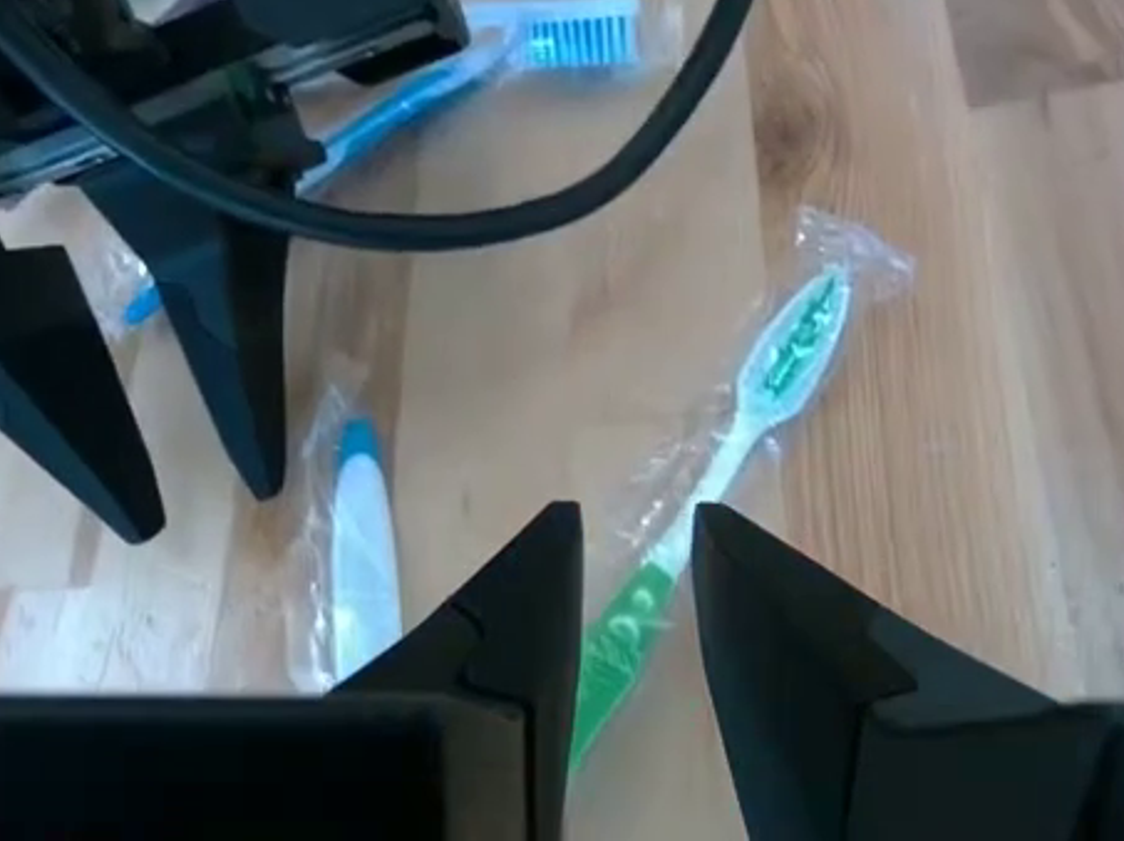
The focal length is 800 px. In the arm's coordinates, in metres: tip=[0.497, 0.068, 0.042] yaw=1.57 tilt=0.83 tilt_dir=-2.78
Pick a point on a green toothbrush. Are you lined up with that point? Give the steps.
Green toothbrush: at (733, 457)
Where the gripper would land, going straight down: (712, 590)
Offset right in the picture ≈ 0.006 m
Offset up in the picture ≈ 0.026 m
Picture right, in the arm's axes = (cos(yaw), sin(yaw)) = (cos(1.57), sin(1.57)) = (0.001, 1.000)
Picture up, in the arm's axes = (-sin(yaw), cos(yaw)) = (-1.000, 0.001)
Move = offset right × picture right + offset up × picture up = 0.006 × (0.001, 1.000) + 0.026 × (-1.000, 0.001) = (-0.026, 0.006) m
New position = tip + move = (0.497, 0.068) + (-0.026, 0.006) = (0.471, 0.074) m
Distance to move = √((-0.026)² + 0.006²) = 0.027 m
Lined up (within 0.02 m)? 0.027 ≥ 0.02, so no
